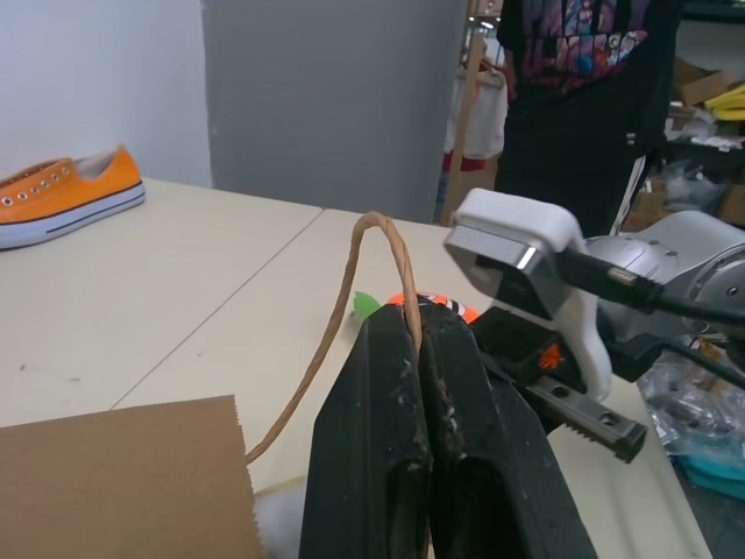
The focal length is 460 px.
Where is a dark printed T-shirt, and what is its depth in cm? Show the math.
Pixel: (594, 58)
Opposite edges: (517, 83), (671, 83)
Span in pixels = 671 − 517 = 154 px
Physical span ≈ 29.0 cm
Depth = focal length × physical span / span in pixels = 460 × 29.0 / 154 = 86.6 cm
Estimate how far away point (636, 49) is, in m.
0.868
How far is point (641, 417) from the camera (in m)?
0.342
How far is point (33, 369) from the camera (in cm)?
33.6
